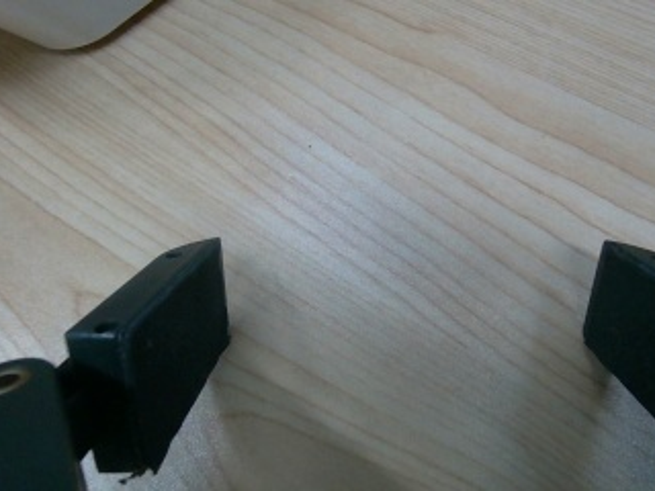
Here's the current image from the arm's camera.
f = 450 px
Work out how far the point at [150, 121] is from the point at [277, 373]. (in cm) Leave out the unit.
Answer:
8.4
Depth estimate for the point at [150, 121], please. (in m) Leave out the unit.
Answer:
0.134
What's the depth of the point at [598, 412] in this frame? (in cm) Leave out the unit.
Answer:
8.9
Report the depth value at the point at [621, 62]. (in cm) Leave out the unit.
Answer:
13.4
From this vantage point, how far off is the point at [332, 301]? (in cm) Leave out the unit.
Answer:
10.5
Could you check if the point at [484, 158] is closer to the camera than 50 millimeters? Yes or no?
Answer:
no
